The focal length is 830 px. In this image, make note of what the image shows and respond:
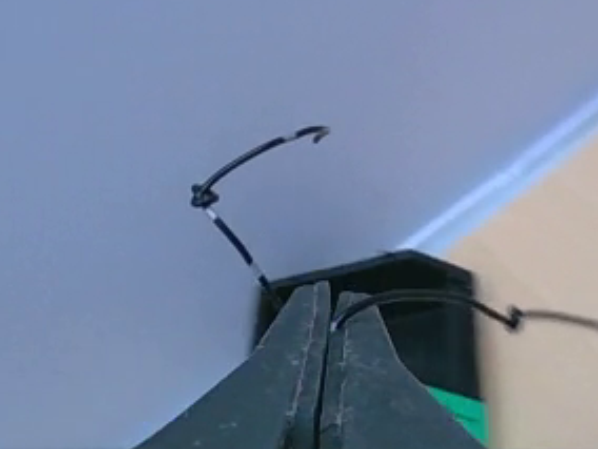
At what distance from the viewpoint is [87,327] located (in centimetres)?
67.6

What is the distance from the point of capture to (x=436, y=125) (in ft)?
2.342

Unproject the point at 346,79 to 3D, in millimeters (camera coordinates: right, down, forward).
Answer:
(38, -115, 649)

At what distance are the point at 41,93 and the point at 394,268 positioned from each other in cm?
30.4

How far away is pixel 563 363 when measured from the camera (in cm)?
62.7

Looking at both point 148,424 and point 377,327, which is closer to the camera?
point 377,327

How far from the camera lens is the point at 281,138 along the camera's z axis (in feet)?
2.140

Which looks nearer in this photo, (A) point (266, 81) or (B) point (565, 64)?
(A) point (266, 81)

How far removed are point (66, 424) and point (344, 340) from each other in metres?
0.661

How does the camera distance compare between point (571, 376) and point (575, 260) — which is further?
point (575, 260)

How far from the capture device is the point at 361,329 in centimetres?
12.0

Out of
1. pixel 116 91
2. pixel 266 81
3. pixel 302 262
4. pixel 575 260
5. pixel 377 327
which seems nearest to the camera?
pixel 377 327

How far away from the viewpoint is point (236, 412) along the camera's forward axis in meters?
0.091

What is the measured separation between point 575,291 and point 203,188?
0.312 m

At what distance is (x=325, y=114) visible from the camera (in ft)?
2.161

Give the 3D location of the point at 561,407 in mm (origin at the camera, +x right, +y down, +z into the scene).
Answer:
(197, 137, 605)

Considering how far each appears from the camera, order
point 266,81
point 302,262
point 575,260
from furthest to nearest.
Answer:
point 302,262, point 575,260, point 266,81

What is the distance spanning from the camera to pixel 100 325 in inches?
26.77

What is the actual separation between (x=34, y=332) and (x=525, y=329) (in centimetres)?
38.8

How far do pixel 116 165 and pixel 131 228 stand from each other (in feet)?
0.188

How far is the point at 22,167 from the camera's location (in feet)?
1.887

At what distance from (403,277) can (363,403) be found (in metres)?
0.599

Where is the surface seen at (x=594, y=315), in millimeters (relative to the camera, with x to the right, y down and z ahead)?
(236, 72, 639)
